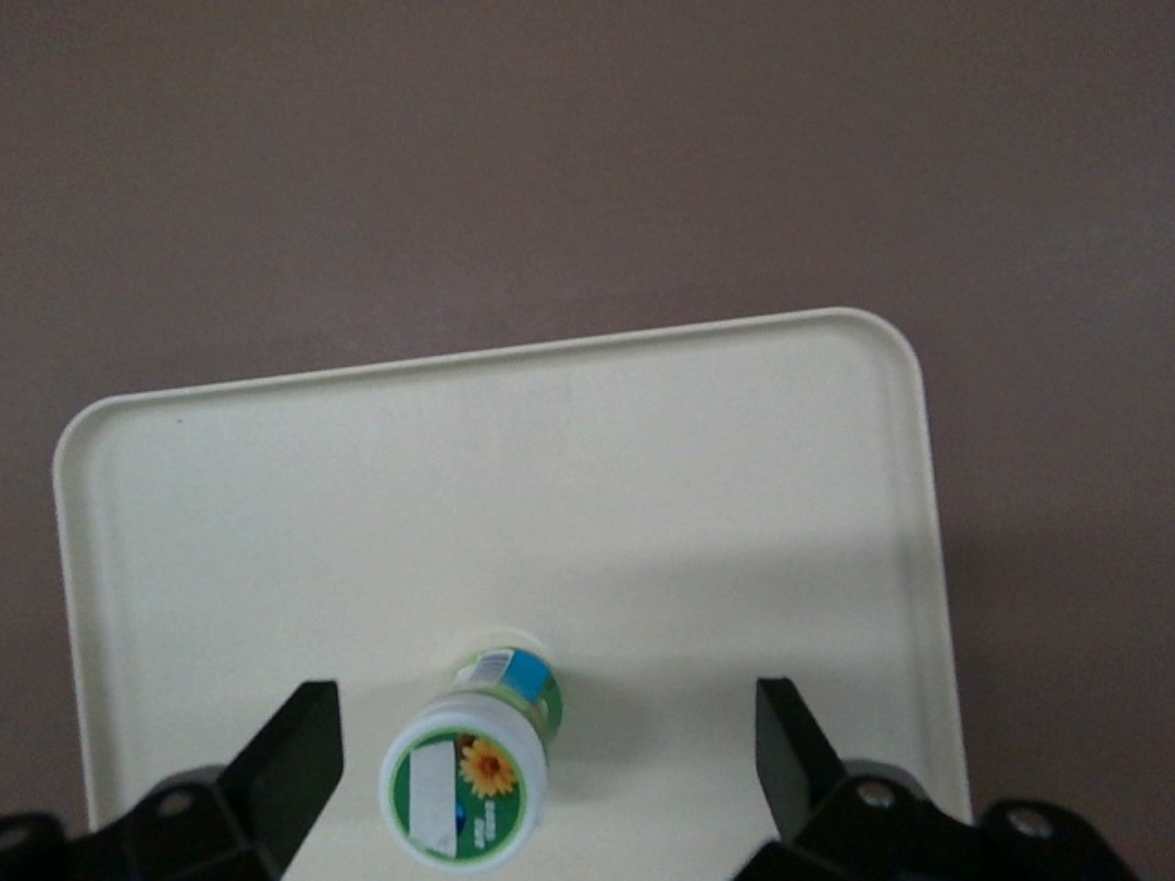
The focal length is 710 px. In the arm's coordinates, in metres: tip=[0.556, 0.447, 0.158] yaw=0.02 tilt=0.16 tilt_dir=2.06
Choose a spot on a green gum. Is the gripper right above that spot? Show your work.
Green gum: at (470, 771)
Where the gripper would land: (602, 565)
Error right in the picture ≈ -0.039 m
Error up in the picture ≈ -0.054 m
Picture right, in the arm's axes = (cos(yaw), sin(yaw)) = (cos(0.02), sin(0.02)) = (1.000, 0.020)
Picture up, in the arm's axes = (-sin(yaw), cos(yaw)) = (-0.020, 1.000)
Move = error right × picture right + error up × picture up = -0.039 × (1.000, 0.020) + (-0.054) × (-0.020, 1.000) = (-0.038, -0.055) m
Target = tip + move = (0.556, 0.447) + (-0.038, -0.055) = (0.518, 0.392) m
Distance to move = √((-0.038)² + (-0.055)²) = 0.067 m
Lined up (within 0.02 m)? 0.067 ≥ 0.02, so no
